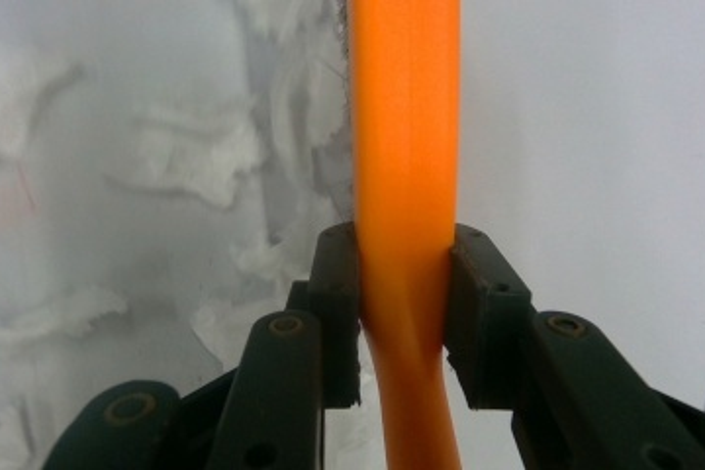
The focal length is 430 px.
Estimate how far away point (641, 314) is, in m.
0.199
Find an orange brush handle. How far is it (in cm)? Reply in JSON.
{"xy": [404, 30], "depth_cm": 8.2}
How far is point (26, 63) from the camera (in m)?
0.161
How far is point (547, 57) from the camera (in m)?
0.196
